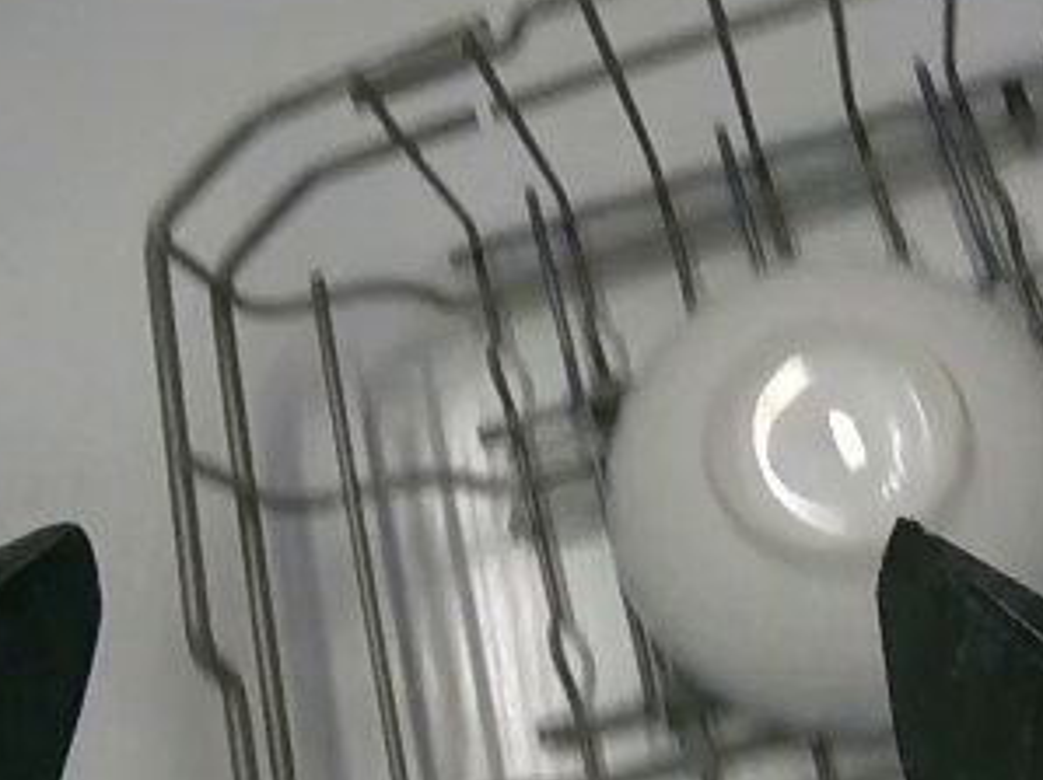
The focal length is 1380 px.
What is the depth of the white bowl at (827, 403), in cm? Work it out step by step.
Physical size ~ 10.9 cm
Edges: (653, 631), (1019, 333)
Apparent size = sqrt((1019 - 653)**2 + (631 - 333)**2) = 472 px
Distance = focal length * physical size / apparent size = 1380 * 10.9 / 472 = 31.9 cm
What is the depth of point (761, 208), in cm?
39.9
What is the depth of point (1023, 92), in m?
0.387
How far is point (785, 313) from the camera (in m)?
0.325
